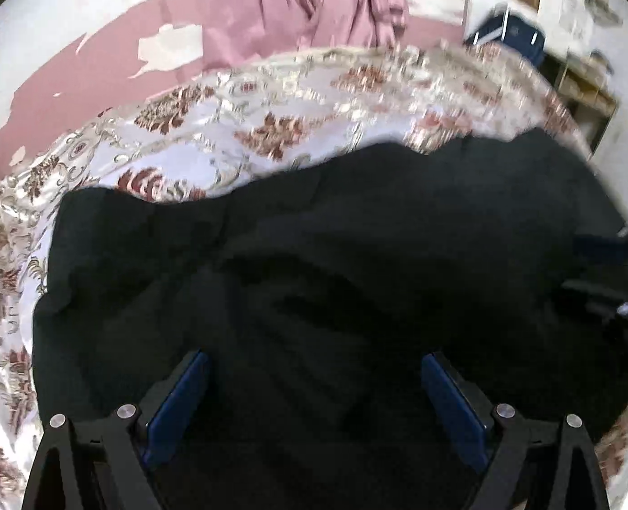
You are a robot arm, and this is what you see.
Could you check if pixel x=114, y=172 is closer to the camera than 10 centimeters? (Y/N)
N
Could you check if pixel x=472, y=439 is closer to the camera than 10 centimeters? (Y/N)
Y
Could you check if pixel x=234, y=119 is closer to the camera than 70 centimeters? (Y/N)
Y
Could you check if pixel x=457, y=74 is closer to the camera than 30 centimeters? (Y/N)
N
